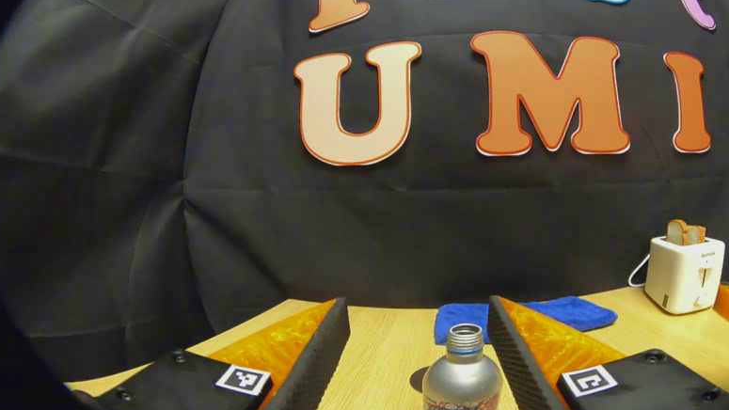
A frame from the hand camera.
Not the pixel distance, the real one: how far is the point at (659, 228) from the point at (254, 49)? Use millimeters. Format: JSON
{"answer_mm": 1171}
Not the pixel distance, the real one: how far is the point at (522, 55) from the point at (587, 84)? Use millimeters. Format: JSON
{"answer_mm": 171}
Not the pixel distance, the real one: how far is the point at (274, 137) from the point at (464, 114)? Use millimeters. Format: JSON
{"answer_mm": 447}
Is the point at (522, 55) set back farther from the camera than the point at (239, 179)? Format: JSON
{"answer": false}
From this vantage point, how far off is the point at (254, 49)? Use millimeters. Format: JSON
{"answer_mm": 695}
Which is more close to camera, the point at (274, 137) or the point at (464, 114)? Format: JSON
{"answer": "point at (464, 114)"}
